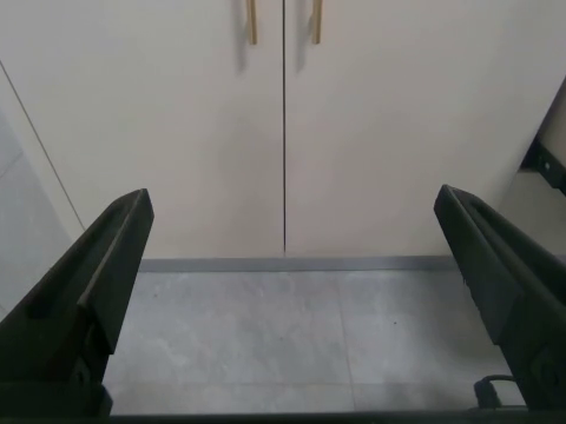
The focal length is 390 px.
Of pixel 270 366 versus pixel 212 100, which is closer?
pixel 212 100

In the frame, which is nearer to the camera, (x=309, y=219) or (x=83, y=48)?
(x=83, y=48)

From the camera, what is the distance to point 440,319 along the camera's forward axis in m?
0.867

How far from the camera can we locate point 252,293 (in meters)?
0.914

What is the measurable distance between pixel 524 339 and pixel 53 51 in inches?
24.26

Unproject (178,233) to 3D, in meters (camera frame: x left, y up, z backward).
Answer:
(0.217, -0.045, -0.785)

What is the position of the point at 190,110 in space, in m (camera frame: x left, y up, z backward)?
(0.143, 0.157, -0.583)

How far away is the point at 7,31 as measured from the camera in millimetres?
490

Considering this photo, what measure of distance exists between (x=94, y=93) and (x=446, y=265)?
845 mm

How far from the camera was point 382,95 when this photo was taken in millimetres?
577

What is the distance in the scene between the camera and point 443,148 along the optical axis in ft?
2.136

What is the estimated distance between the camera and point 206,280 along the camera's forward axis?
0.936 metres

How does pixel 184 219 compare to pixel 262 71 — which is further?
pixel 184 219

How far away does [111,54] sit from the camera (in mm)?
517

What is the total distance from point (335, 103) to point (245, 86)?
137mm

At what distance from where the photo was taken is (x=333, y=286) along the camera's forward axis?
36.42 inches

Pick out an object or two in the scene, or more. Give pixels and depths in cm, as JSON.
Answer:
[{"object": "double cabinet doors", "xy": [281, 118], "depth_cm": 59.9}]

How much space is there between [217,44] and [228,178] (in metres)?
0.238
